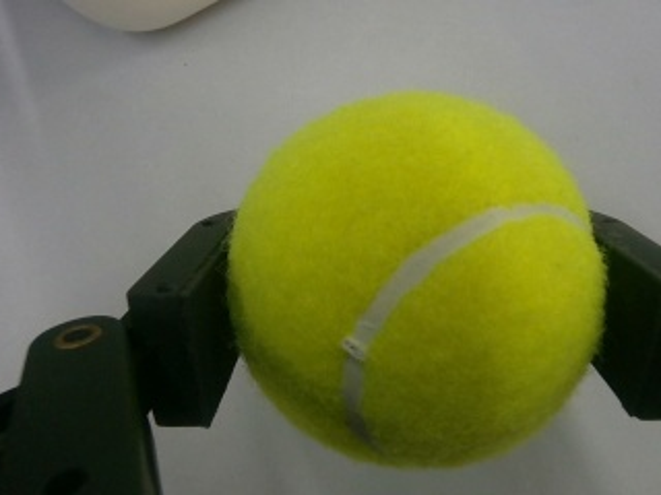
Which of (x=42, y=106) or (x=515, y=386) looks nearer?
(x=515, y=386)

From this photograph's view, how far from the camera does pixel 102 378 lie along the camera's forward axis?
0.06 m

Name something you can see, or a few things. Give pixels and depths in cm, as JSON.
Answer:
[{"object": "yellow tennis ball", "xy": [420, 279], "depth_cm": 6.2}]

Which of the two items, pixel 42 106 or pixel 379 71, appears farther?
pixel 42 106

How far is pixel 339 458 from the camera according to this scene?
133 mm

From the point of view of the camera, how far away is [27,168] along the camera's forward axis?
179mm

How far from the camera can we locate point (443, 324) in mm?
62

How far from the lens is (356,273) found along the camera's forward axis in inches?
2.53

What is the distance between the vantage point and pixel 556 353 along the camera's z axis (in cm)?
6.6

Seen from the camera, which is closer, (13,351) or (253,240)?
(253,240)

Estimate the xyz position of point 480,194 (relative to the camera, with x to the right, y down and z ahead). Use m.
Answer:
(0.022, -0.008, 0.064)

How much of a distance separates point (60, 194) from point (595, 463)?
0.20 m

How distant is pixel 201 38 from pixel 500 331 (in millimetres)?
165

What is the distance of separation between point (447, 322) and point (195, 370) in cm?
4.2

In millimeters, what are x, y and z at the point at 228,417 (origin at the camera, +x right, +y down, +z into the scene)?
(-31, 53, 143)

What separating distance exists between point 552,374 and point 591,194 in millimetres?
92

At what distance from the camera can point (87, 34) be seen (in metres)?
0.19

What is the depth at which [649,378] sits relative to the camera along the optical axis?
72 mm
